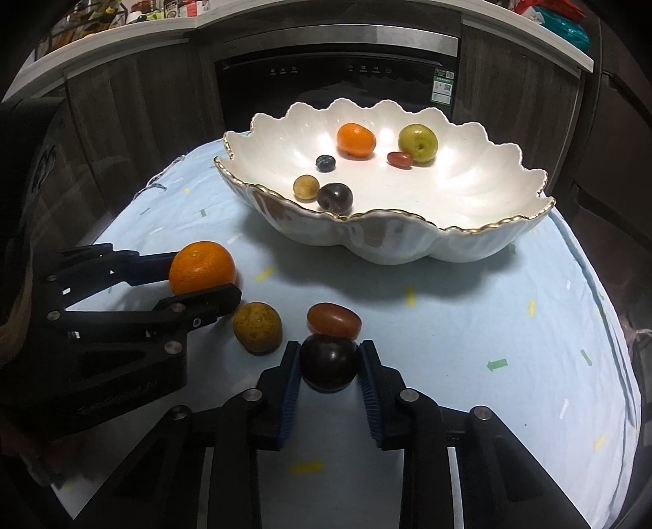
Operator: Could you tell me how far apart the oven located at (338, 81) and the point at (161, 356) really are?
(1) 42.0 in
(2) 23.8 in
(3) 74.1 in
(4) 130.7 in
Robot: (2)
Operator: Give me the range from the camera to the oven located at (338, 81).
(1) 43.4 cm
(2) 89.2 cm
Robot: (1)
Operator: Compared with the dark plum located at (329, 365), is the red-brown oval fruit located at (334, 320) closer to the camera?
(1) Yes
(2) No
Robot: (2)
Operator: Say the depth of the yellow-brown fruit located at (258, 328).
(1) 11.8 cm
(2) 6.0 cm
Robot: (1)
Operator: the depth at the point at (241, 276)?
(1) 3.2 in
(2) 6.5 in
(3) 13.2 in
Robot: (2)
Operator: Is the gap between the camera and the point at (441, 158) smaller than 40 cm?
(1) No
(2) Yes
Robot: (2)
